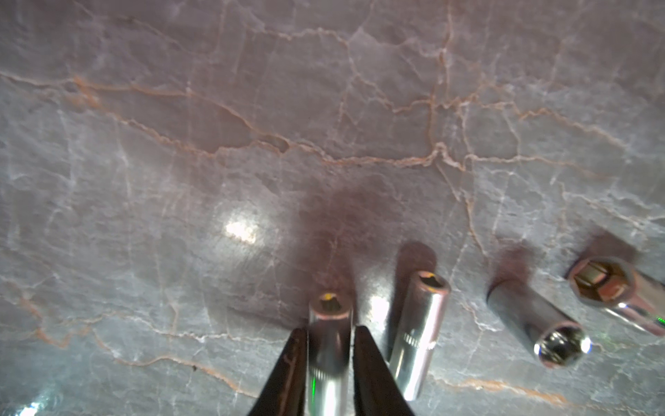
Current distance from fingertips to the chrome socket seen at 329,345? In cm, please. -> about 0.9 centimetres
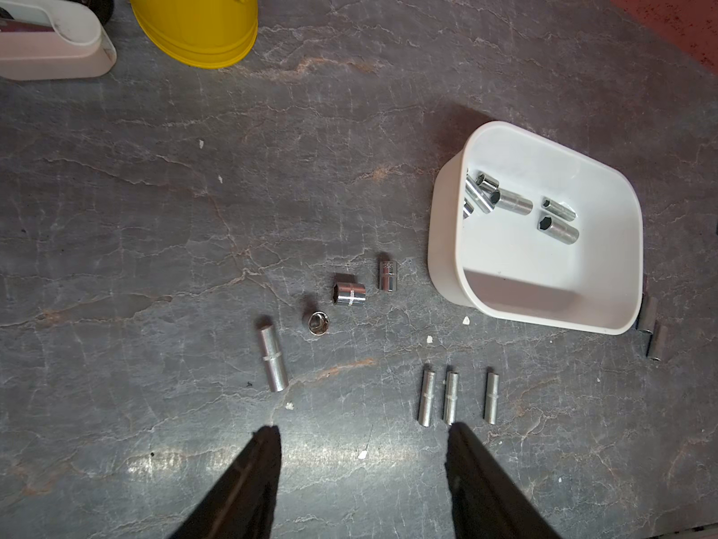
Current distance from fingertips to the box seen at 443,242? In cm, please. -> about 20.3 centimetres
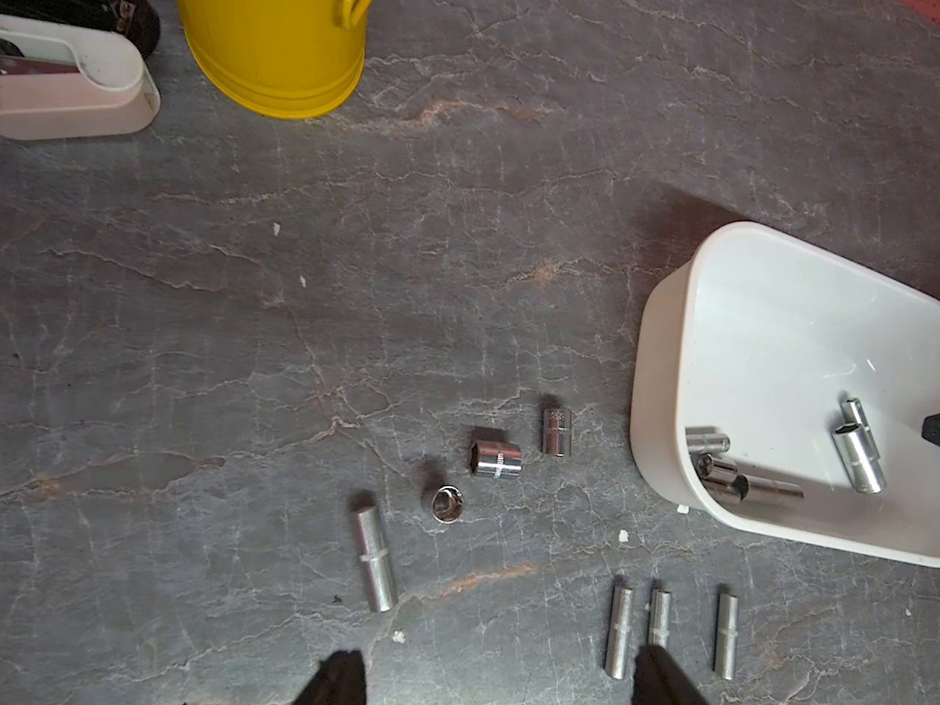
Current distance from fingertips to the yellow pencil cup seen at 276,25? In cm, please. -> about 25.2 centimetres
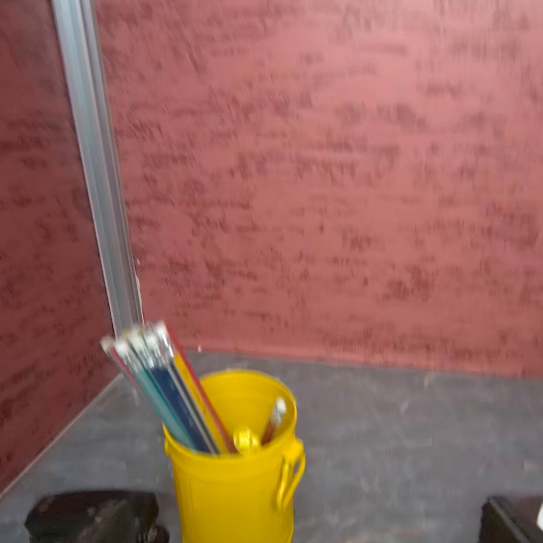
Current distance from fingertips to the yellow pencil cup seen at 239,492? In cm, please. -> about 16.3 centimetres
